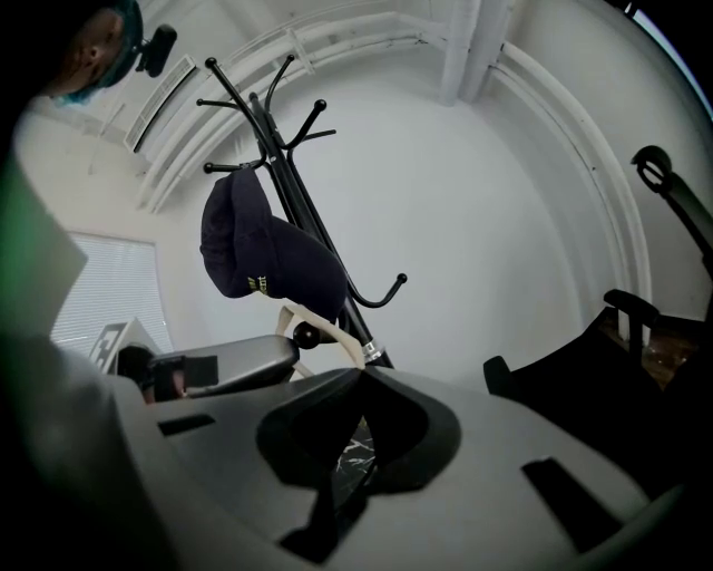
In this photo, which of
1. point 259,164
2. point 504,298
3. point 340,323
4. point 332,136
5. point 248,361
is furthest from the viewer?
point 332,136

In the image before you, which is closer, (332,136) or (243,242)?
(243,242)

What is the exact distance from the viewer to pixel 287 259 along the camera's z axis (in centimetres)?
17.4

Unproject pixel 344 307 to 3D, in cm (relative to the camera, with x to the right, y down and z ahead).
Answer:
(-1.9, 3.3, 21.7)

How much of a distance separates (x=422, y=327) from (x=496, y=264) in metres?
0.510

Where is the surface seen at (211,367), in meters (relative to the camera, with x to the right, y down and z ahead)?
(-0.087, 0.050, 0.073)

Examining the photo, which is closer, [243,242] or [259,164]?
[243,242]

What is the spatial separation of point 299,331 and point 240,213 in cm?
15.5

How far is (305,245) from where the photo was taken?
0.584 feet

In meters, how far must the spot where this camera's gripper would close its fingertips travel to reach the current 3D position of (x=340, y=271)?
0.106

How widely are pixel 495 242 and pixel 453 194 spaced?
0.334 metres

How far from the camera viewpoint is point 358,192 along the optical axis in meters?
0.852

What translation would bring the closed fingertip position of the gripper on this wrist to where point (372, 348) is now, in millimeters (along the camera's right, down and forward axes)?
(26, 42, 125)

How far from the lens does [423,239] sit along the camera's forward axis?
2.616 feet

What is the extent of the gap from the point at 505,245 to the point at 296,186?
39.38 inches

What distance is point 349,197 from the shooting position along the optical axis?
2.826ft

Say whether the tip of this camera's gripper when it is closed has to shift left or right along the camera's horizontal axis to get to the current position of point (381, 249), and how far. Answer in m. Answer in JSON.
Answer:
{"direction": "right", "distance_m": 0.118}

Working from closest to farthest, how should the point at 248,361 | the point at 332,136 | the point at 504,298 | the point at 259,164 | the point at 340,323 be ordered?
the point at 248,361 < the point at 340,323 < the point at 259,164 < the point at 504,298 < the point at 332,136

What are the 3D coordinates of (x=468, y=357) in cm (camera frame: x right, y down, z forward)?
(58.0, 40.1, 76.2)

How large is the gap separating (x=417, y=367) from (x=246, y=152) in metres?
2.023

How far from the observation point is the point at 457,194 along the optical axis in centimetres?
76.3

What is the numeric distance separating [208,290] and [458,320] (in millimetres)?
1746

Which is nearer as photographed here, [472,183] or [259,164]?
[259,164]

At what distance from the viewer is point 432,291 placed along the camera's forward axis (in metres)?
0.792

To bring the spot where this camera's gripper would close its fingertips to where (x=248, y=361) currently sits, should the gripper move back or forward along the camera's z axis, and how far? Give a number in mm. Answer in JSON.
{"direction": "back", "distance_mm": 20}

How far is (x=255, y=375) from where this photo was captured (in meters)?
0.084

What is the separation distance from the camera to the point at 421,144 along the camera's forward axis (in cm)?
78.8
